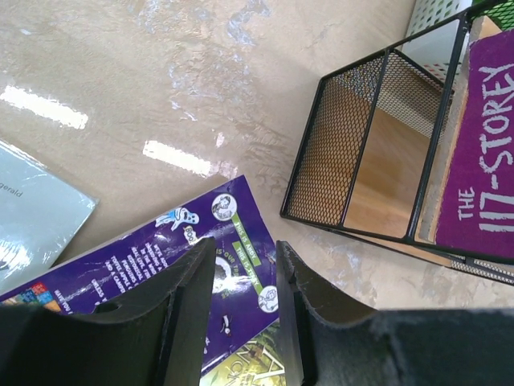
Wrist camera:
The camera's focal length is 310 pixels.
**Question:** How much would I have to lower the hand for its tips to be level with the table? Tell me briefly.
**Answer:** I'd estimate 15.3 cm.

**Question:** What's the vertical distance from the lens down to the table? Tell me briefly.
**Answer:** The camera is at 28.7 cm.

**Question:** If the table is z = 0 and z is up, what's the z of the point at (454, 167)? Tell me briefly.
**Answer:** It's 16.9 cm up.

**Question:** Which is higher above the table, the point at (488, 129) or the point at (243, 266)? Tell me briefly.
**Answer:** It's the point at (488, 129).

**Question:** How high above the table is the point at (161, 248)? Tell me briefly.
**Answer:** It's 4.3 cm up.

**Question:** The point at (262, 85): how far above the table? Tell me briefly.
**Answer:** Its height is 0.0 cm.

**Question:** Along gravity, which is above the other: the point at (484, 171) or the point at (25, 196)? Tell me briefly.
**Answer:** It's the point at (484, 171).

